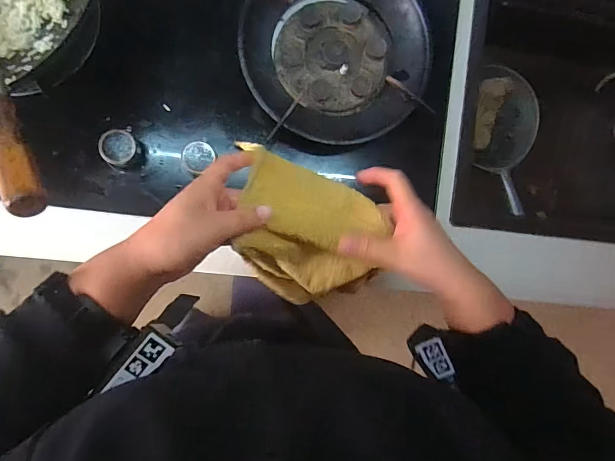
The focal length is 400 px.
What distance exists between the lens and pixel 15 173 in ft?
0.89

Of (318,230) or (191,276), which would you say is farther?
(191,276)

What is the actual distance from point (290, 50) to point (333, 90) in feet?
0.24

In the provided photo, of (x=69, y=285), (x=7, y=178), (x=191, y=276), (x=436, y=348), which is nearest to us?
(x=7, y=178)

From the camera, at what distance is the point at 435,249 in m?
0.35

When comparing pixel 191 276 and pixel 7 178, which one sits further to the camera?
pixel 191 276

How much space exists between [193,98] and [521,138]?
1.981 ft

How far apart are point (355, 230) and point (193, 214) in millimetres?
153

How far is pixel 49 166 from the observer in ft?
1.60

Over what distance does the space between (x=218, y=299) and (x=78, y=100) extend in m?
0.83

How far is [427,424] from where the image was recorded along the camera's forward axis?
0.41 metres

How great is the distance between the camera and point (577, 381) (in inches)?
13.49

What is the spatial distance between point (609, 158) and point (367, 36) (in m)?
0.83

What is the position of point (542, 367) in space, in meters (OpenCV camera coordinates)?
(0.218, 0.127, 0.366)

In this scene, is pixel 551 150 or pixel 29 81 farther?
pixel 551 150

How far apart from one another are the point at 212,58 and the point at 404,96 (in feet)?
0.81

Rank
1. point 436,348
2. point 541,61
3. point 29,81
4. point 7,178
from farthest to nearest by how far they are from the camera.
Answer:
point 541,61
point 29,81
point 436,348
point 7,178

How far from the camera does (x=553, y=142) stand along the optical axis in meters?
0.83

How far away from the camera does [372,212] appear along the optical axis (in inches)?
15.65

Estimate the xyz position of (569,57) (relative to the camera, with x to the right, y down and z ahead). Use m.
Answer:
(0.509, -0.336, 0.766)

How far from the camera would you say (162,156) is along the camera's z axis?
512 mm

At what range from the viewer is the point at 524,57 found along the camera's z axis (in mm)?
780

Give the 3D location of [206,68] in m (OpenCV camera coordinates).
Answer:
(-0.128, -0.205, 0.506)
